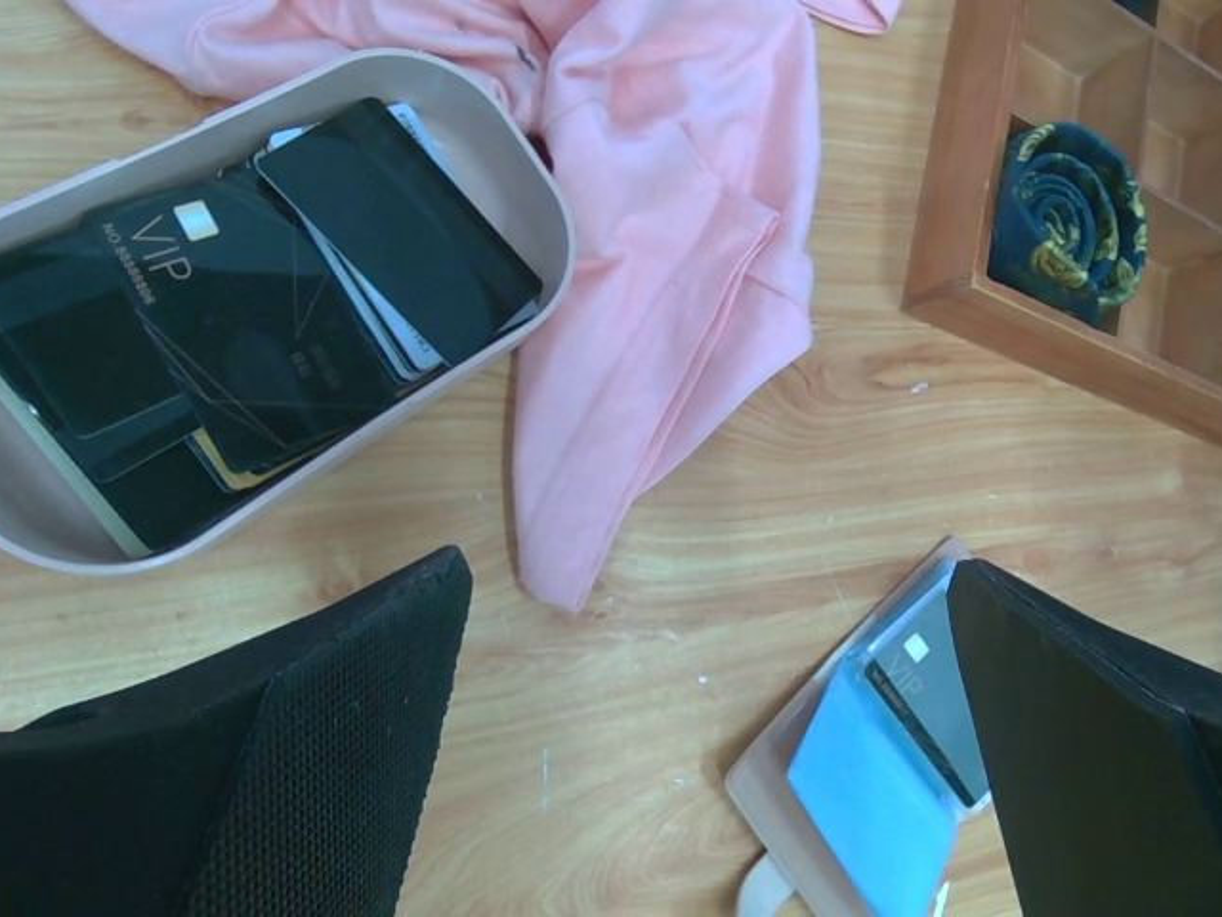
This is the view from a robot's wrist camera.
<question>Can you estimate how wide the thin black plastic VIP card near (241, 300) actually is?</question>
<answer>~53 millimetres</answer>
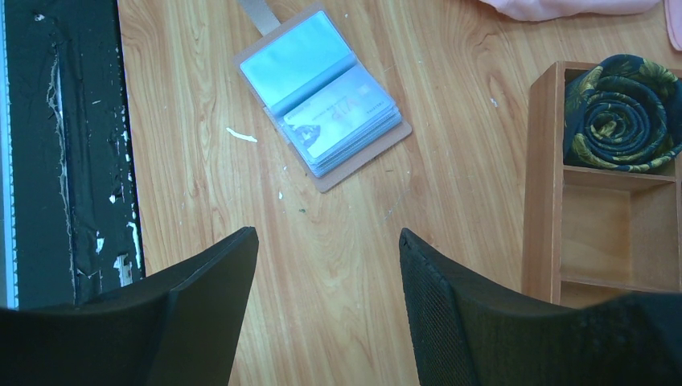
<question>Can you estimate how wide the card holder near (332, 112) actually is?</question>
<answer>~99 millimetres</answer>
